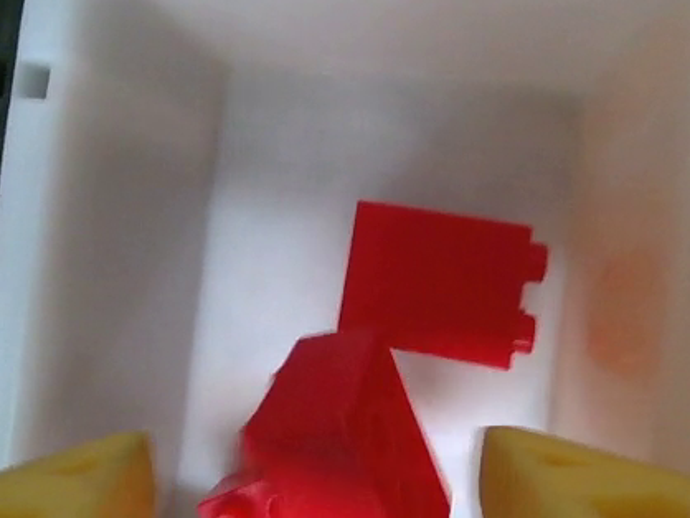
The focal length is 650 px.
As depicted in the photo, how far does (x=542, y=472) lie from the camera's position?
0.255ft

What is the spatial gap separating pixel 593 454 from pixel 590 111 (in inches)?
3.79

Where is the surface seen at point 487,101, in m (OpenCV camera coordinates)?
(0.037, -0.041, 0.169)

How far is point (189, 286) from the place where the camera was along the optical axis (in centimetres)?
17.1

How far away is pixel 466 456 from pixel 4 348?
0.12m

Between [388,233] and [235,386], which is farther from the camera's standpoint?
[235,386]

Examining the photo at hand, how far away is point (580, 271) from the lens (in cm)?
15.7

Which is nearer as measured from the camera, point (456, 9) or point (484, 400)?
point (456, 9)

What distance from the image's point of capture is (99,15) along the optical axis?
11.0 centimetres

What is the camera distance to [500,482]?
87mm

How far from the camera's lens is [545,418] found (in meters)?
0.17

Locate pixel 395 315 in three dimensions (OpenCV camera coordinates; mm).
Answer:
(11, 12, 144)

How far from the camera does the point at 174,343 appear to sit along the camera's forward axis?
167 mm

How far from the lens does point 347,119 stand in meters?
0.17

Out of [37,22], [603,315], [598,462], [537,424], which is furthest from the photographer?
[537,424]

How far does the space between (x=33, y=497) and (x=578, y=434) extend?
0.11 meters

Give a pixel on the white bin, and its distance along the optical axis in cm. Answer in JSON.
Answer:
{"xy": [124, 149], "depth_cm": 12.8}

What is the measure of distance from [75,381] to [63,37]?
64 mm
